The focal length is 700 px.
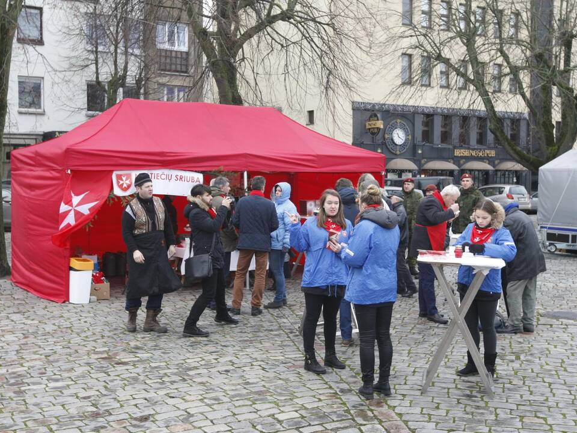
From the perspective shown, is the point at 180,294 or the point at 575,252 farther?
the point at 575,252

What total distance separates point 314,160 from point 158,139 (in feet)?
8.56

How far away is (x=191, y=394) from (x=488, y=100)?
18466mm

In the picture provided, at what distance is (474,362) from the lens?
590 cm

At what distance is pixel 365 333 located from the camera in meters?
5.72

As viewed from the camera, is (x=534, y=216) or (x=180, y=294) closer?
(x=180, y=294)

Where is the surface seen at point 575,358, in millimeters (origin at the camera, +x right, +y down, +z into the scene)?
(2908, 1434, 7157)

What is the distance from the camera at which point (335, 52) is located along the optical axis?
15.7 metres

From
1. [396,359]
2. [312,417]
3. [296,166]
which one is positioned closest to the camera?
[312,417]

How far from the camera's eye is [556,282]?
1252 centimetres

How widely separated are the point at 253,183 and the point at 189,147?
2199 mm

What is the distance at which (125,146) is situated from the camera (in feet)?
34.3

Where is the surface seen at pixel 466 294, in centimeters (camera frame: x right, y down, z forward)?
(146, 65, 581)

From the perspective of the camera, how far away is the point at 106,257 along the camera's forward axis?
1237 centimetres

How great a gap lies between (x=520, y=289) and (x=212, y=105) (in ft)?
22.0

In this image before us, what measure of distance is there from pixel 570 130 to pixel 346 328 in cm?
1731

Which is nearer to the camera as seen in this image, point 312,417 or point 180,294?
point 312,417

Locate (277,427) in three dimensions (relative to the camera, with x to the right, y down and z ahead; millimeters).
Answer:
(-75, 1508, 5019)

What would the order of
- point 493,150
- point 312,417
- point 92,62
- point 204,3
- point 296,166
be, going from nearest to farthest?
1. point 312,417
2. point 296,166
3. point 204,3
4. point 92,62
5. point 493,150

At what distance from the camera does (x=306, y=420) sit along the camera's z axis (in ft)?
17.0

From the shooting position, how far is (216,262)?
7980mm

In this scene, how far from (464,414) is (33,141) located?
30801 millimetres

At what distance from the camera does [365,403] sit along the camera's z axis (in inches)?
221
